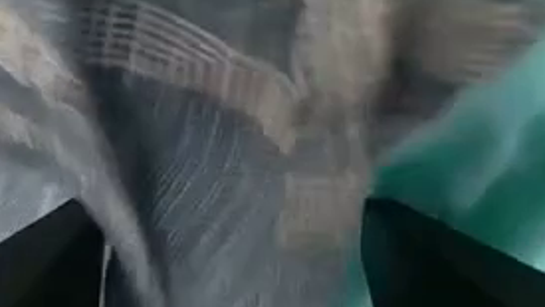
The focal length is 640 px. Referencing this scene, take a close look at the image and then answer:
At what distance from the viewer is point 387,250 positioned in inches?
3.96

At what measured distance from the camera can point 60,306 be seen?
0.252 ft

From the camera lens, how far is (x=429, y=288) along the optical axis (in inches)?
3.52

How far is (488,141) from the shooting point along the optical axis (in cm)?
11.0

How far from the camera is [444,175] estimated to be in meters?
0.11

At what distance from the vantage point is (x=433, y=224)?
98 mm

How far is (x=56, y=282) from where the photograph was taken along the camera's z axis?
7.5cm

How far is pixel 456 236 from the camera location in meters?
0.09
